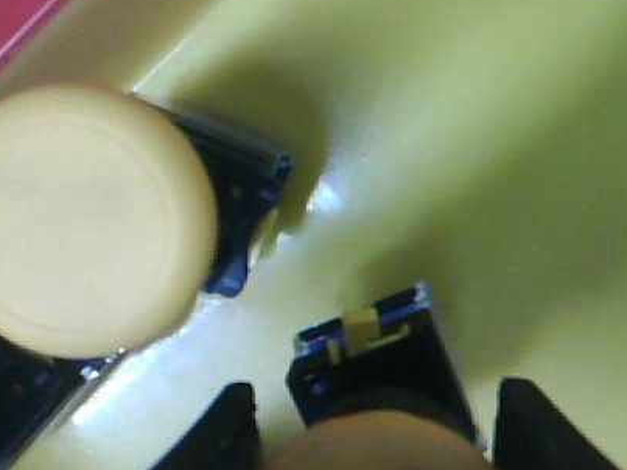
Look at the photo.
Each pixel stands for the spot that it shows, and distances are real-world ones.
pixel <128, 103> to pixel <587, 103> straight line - 0.108 meters.
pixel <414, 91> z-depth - 0.177 meters.
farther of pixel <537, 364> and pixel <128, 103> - Pixel <537, 364>.
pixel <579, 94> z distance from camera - 0.172 meters.
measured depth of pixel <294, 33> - 0.178 meters.
